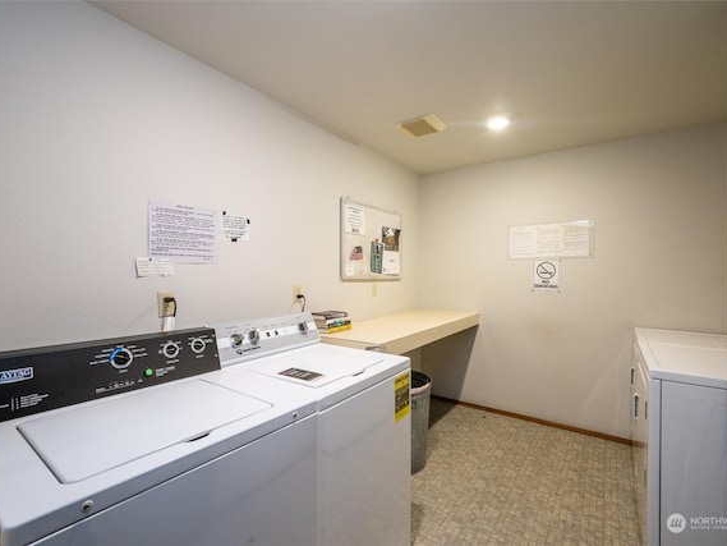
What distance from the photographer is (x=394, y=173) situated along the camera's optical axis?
3.11m

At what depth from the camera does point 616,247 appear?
8.70 feet

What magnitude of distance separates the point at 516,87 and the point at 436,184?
1582 millimetres

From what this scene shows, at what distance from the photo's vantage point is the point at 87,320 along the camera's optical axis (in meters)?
1.24

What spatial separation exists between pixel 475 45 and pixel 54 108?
166 centimetres

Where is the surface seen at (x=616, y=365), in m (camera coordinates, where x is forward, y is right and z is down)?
(2.66, 1.90, 0.69)

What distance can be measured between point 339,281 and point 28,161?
1673 mm

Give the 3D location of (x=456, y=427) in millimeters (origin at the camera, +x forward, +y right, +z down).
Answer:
(2849, 758, 1264)

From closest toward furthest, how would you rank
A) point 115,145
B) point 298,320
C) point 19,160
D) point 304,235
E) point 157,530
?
1. point 157,530
2. point 19,160
3. point 115,145
4. point 298,320
5. point 304,235

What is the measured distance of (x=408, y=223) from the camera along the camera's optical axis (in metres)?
3.33

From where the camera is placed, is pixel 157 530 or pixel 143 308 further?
pixel 143 308

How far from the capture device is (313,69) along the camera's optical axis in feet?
5.55

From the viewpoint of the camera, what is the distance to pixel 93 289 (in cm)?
126

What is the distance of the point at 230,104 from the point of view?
173cm

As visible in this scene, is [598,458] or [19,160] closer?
[19,160]

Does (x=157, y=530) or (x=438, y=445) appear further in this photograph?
(x=438, y=445)

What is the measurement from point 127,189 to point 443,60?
4.93ft

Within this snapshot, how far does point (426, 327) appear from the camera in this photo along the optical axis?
2.33 metres

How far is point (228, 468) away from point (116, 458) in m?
0.24

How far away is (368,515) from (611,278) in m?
2.47

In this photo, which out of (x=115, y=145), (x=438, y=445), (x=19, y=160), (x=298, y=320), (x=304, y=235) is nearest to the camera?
(x=19, y=160)

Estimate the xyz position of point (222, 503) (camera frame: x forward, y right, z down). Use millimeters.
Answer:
(801, -331, 541)

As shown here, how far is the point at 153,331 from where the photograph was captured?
1.42 metres
